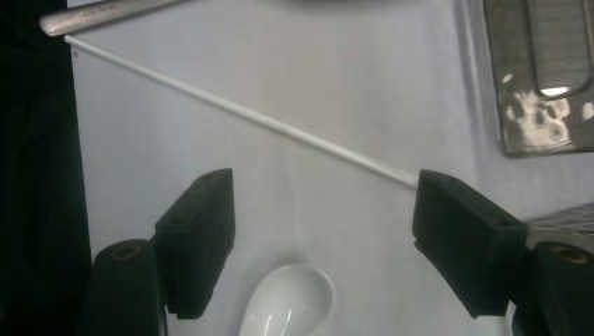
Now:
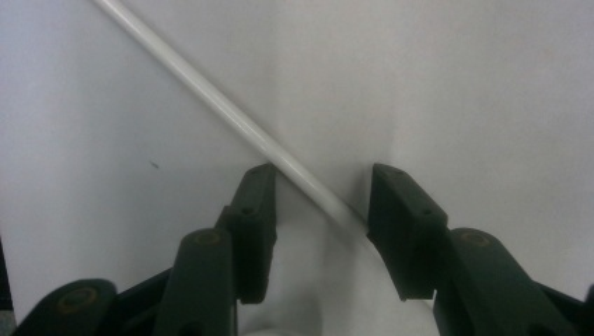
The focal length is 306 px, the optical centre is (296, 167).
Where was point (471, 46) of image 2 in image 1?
[358, 95]
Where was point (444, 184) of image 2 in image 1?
[363, 168]
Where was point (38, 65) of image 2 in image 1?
[121, 130]
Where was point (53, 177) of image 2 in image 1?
[128, 198]
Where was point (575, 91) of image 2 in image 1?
[414, 111]
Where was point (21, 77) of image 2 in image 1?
[110, 139]
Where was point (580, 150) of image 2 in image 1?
[426, 140]
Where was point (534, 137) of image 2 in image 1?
[402, 137]
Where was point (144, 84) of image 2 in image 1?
[186, 134]
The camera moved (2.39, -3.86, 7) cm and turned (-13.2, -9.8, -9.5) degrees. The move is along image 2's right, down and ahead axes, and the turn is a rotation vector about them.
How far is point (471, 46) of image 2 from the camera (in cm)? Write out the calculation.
In image 1: (358, 95)
Lens distortion: small
Without the rotation = (358, 95) rotated by (13.2, 9.8, 9.5) degrees = (442, 26)
Disparity in x = 442 - 471 = -29 px
Pixels from centre = 442 - 296 = 146 px
Depth = (focal length · move right - pixels from centre · move ahead) / disparity = (306 · 2.39 - 146 · 7) / (-29) = (731.34 - 1022) / (-29) = -290.66 / (-29) = 10.0 cm
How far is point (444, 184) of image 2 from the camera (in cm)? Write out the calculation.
In image 1: (363, 168)
Lens distortion: small
Without the rotation = (363, 168) rotated by (13.2, 9.8, 9.5) degrees = (428, 111)
Disparity in y = 111 - 184 = -73 px
Pixels from centre = 111 - 167 = -56 px
Depth = (focal length · move down - pixels from centre · move ahead) / disparity = (306 · (-3.86) - (-56) · 7) / (-73) = (-1181.16 - (-392)) / (-73) = -789.16 / (-73) = 10.8 cm
